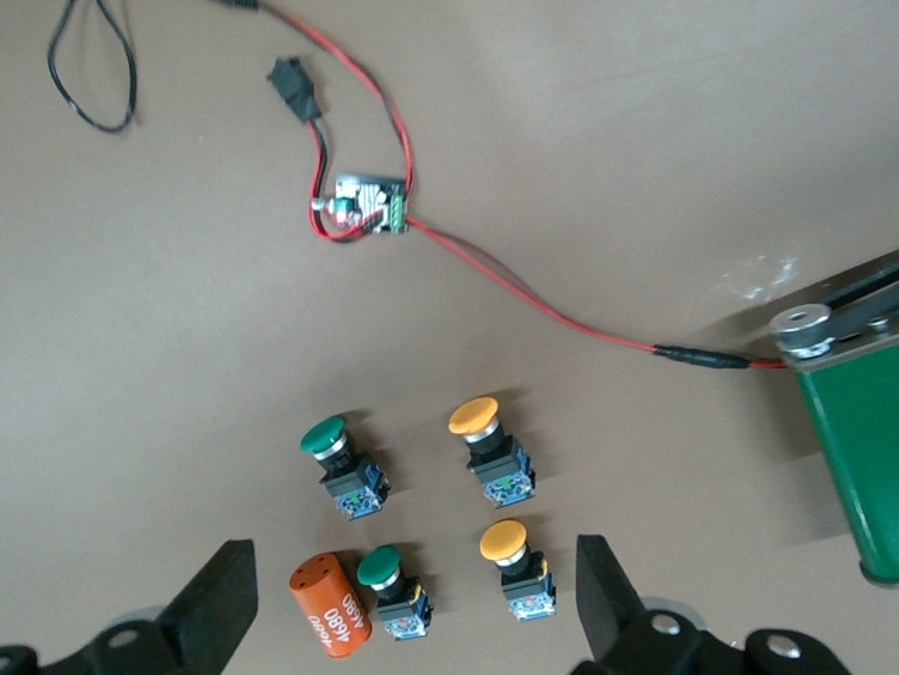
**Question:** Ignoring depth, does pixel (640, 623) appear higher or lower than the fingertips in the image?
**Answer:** Lower.

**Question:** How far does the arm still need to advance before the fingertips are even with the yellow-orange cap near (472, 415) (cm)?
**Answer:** ~22.6 centimeters.

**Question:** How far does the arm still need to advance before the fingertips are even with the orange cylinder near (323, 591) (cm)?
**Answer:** ~28.0 centimeters.

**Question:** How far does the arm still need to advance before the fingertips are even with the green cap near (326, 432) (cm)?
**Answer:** ~25.2 centimeters.

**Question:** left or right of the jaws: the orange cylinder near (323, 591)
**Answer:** Left.

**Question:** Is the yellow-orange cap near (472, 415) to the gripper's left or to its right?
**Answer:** Right.

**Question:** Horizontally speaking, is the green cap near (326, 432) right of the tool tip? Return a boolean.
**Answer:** False

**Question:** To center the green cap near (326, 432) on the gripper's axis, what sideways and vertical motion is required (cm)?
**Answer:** Left: 8.8 centimeters; down: 2.8 centimeters.

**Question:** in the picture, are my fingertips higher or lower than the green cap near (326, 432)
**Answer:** Lower.

